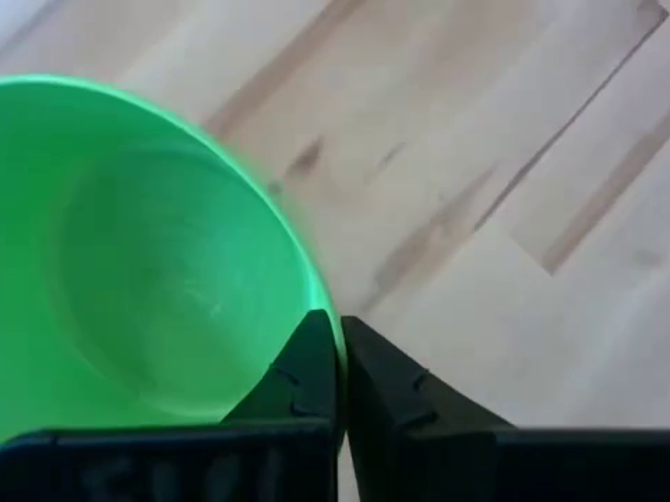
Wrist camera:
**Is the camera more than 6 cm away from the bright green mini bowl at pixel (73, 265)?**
Yes

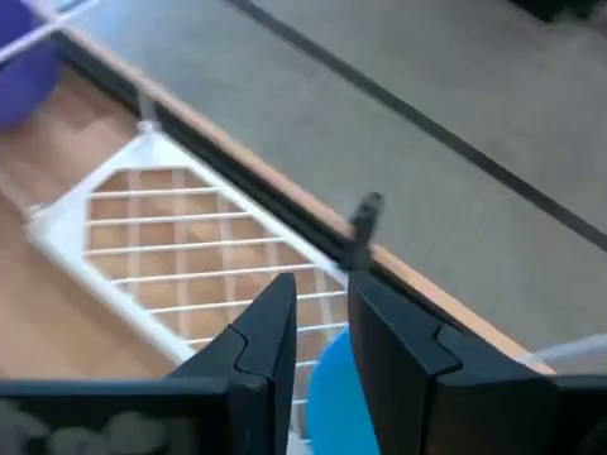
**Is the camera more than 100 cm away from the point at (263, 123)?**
Yes

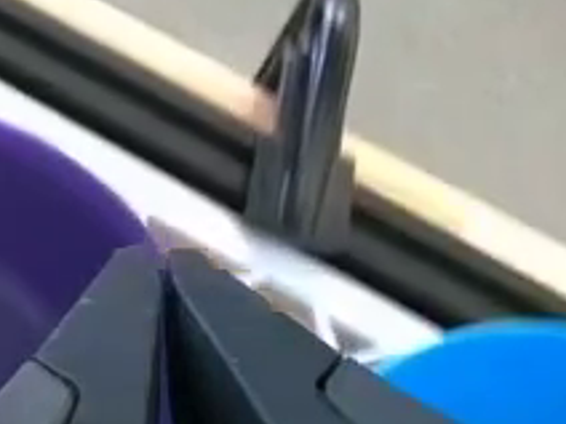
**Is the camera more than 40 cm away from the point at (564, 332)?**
No

